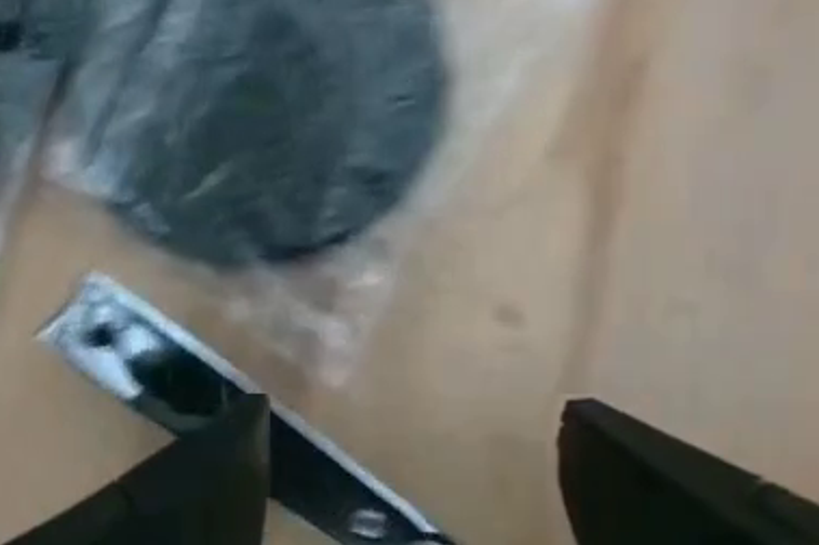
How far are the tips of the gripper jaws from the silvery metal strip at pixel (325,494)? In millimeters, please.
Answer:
~24 mm.
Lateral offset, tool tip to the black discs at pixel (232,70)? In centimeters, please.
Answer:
3.2 cm left.
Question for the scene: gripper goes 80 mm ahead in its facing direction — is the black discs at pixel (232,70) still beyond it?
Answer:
Nope.
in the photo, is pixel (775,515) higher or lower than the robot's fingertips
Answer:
Lower.
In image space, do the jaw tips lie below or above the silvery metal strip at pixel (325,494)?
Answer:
Above.
